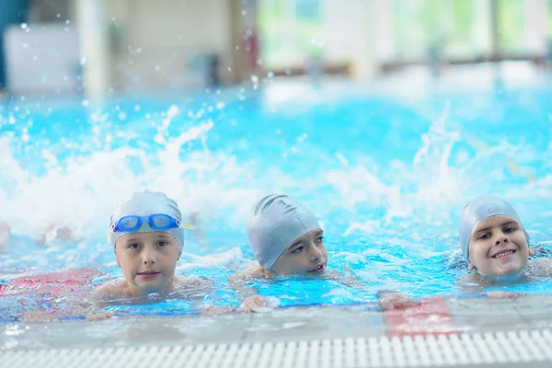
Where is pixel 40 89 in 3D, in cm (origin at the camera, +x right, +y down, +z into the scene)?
(-613, -245, 2106)

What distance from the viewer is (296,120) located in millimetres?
12320

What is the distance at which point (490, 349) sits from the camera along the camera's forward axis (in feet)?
8.96

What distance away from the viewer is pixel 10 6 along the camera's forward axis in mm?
22438

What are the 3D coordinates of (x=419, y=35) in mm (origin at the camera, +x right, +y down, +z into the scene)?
(5785, -5969, 32594)

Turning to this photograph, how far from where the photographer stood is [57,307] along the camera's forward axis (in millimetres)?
3789

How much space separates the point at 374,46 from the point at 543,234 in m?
16.4

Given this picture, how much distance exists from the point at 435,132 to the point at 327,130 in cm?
172

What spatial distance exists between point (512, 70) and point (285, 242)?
22233mm

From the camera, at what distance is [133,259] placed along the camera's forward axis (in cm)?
387

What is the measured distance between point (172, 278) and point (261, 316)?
0.87m

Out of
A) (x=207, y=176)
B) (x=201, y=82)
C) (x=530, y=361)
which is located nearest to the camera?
(x=530, y=361)

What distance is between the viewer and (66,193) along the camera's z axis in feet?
23.1

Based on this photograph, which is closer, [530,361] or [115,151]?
[530,361]

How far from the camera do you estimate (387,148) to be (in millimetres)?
9617

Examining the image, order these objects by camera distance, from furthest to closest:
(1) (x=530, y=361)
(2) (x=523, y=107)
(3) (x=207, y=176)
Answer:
(2) (x=523, y=107) → (3) (x=207, y=176) → (1) (x=530, y=361)

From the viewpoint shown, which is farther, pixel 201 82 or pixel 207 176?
pixel 201 82

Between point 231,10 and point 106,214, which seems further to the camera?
point 231,10

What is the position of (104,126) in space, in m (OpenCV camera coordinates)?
(-2.52, -0.84, 11.90)

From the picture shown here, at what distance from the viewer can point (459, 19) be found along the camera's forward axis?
1283 inches

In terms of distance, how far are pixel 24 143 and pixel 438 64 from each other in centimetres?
1664

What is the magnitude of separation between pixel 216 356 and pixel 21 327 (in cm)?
101

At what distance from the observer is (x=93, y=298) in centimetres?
404
